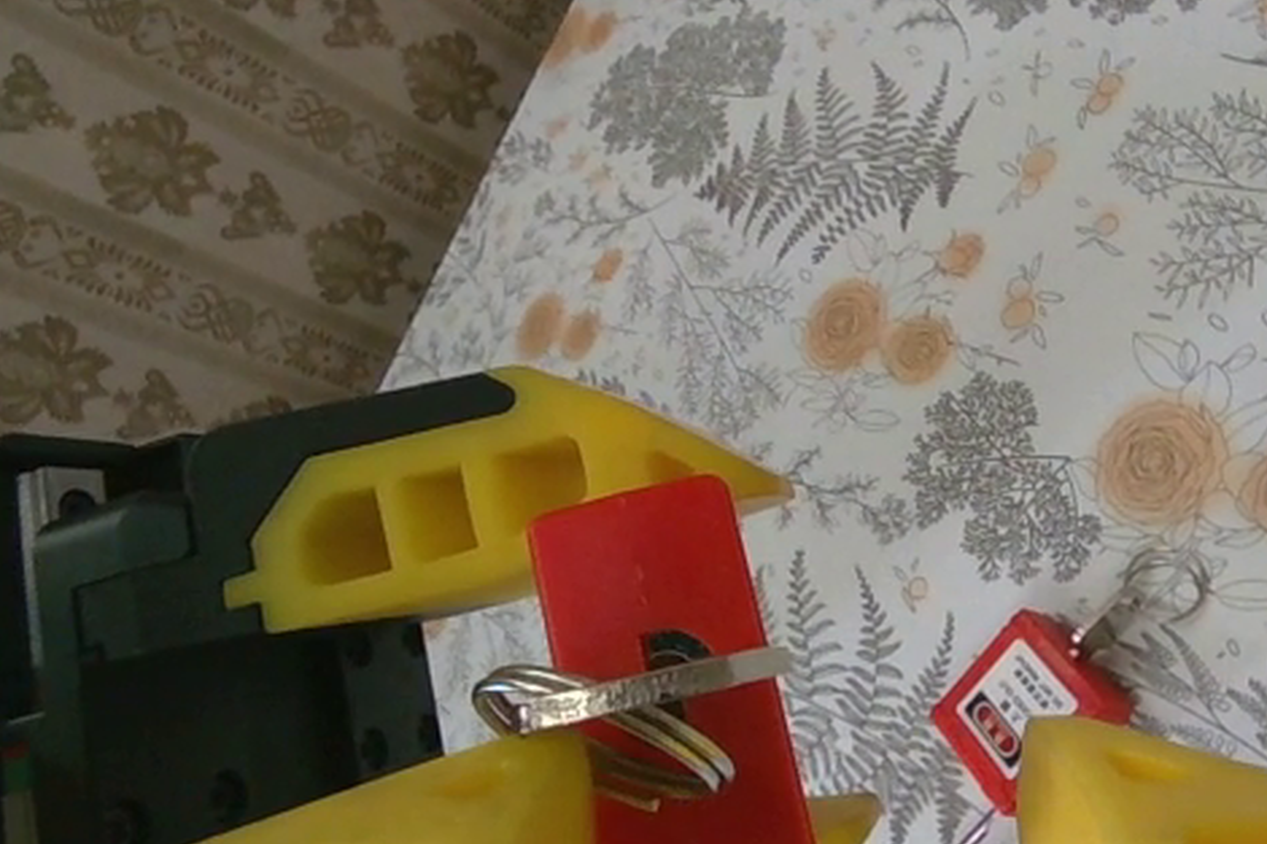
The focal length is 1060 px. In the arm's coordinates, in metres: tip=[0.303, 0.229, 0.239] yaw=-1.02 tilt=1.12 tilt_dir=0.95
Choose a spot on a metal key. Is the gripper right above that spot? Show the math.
Metal key: pixel (656, 688)
Spot straight below the gripper: (814, 771)
Gap right in the image ≈ -0.004 m
Gap up in the image ≈ 0.005 m
Image right, in the arm's axes = (cos(yaw), sin(yaw)) = (cos(-1.02), sin(-1.02)) = (0.523, -0.852)
Image up, in the arm's axes = (-sin(yaw), cos(yaw)) = (0.852, 0.523)
Move = gap right * image right + gap up * image up = -0.004 * (0.523, -0.852) + 0.005 * (0.852, 0.523) = (0.002, 0.006) m
Target = tip + move = (0.303, 0.229) + (0.002, 0.006) = (0.305, 0.235) m
Length of the move = sqrt(0.002^2 + 0.006^2) = 0.006 m
Lined up (within 0.02 m)? 0.006 < 0.02, so yes
